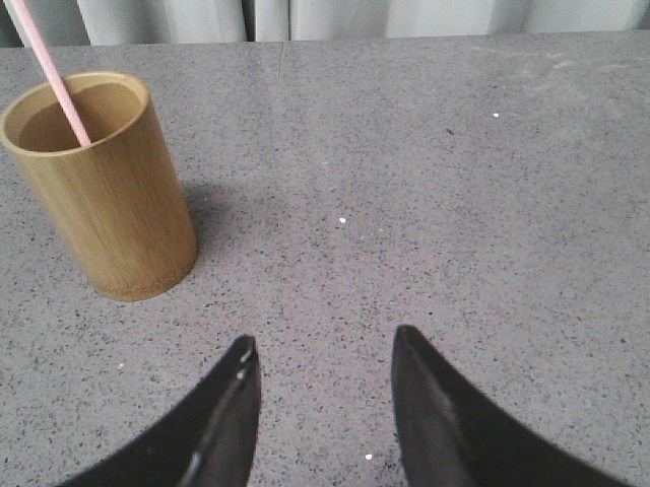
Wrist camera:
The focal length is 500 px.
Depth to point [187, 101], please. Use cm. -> Its depth is about 51.4cm.
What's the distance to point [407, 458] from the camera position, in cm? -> Maybe 10.0cm.
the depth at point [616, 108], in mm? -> Somewhere near 485mm.
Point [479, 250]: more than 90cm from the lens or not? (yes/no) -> no
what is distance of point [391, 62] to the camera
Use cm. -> Its depth is about 55.8cm.
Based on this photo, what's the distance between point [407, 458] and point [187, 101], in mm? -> Somewhere around 477mm.
